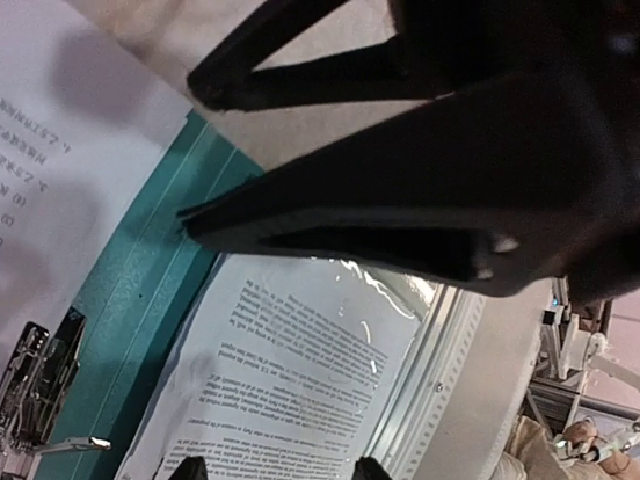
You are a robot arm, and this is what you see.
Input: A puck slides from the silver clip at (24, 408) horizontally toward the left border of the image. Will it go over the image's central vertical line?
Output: no
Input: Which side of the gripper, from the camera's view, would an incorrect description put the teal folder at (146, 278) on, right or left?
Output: right
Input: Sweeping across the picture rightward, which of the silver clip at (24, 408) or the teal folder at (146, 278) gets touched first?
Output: the silver clip
